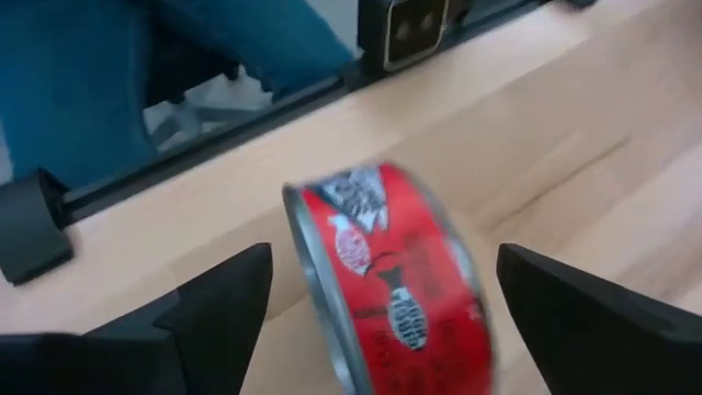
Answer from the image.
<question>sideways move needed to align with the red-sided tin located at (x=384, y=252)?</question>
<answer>left by 0.4 centimeters</answer>
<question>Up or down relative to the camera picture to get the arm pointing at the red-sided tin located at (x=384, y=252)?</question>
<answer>up</answer>
